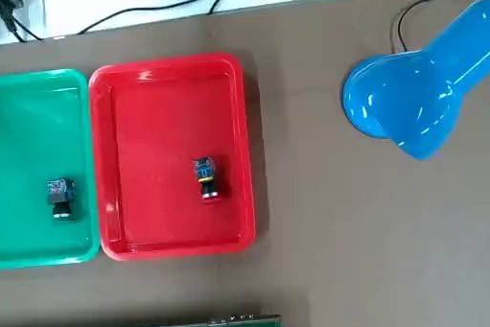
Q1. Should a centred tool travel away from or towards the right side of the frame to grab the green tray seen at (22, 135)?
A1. Away from

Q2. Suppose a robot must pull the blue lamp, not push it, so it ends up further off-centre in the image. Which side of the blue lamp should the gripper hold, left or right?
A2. Right

